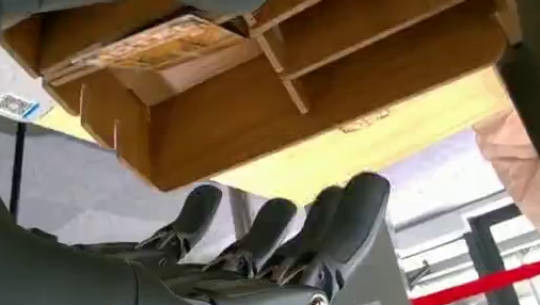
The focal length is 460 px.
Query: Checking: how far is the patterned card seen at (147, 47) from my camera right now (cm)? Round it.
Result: About 21cm.
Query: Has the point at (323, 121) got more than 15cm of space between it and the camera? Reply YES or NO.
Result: YES.
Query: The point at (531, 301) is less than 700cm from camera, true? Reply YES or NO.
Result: YES.
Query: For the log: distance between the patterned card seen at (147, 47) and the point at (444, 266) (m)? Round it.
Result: About 3.80m.
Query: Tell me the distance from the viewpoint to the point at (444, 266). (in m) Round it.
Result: About 3.60m.
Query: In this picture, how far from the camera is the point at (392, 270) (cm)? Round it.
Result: About 108cm.
